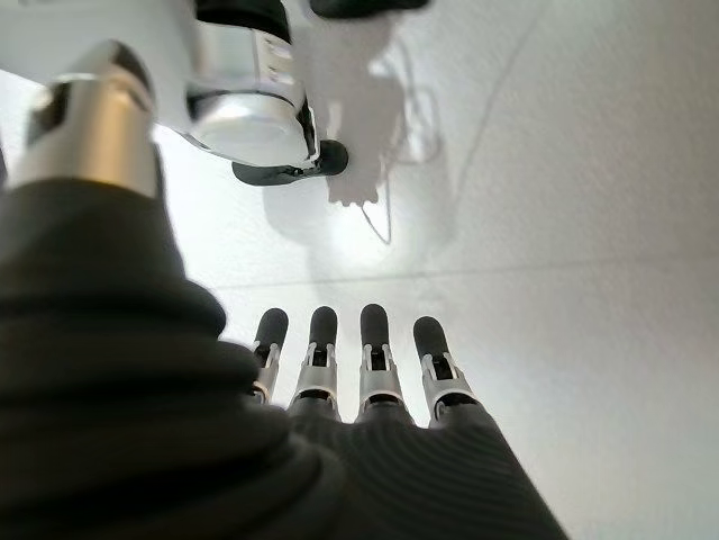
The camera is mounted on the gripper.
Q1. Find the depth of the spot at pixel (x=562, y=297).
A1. 62.3 cm or so.

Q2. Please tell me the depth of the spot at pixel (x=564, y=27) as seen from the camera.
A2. 55.2 cm, roughly.

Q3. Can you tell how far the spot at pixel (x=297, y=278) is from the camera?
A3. The spot at pixel (x=297, y=278) sits about 63.4 cm away.

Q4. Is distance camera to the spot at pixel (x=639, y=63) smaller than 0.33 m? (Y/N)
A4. N

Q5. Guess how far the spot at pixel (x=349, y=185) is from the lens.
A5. Its depth is about 61.0 cm.

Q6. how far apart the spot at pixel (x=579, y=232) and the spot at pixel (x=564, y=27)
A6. approx 31.9 cm

